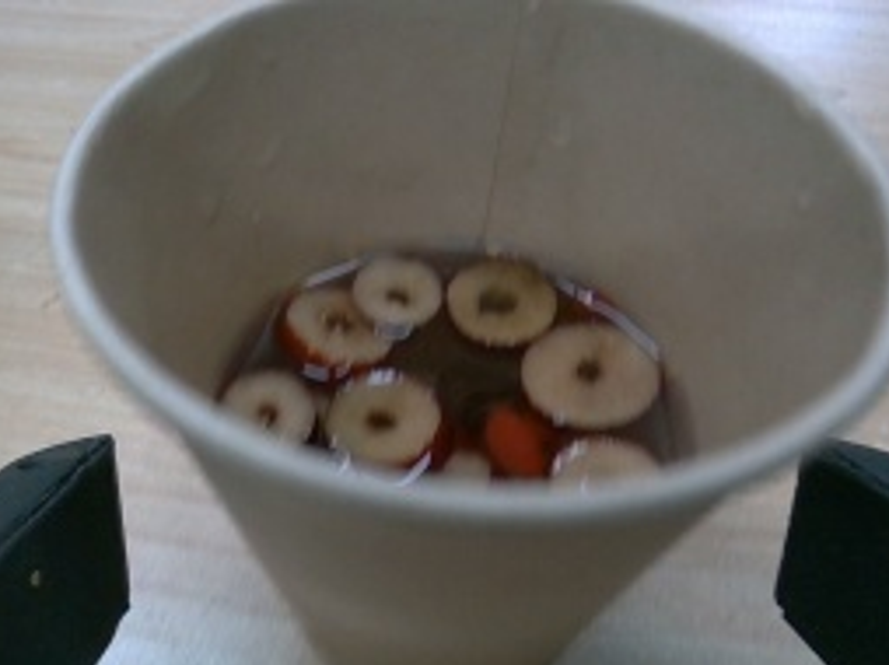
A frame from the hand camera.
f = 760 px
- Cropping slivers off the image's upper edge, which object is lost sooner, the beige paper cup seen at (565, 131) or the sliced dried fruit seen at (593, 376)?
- the beige paper cup
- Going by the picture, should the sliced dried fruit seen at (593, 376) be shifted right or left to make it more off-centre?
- right
